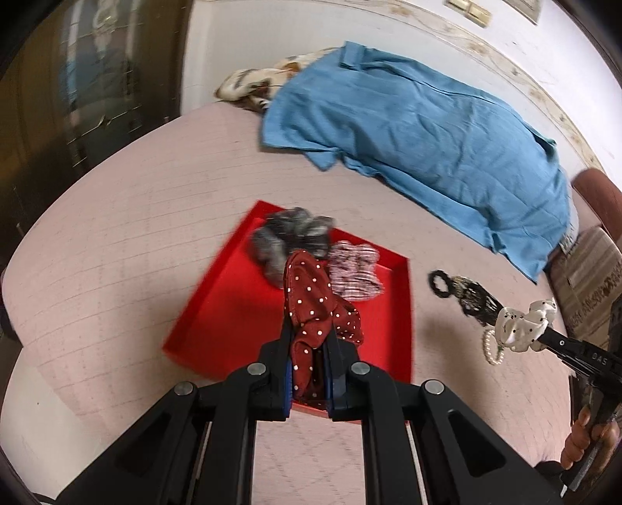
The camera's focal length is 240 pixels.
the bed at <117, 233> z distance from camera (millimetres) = 258
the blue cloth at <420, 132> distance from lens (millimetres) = 476
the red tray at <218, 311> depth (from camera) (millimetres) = 234
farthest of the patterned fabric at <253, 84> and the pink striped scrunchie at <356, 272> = patterned fabric
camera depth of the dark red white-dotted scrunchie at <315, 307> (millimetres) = 108
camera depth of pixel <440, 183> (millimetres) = 516
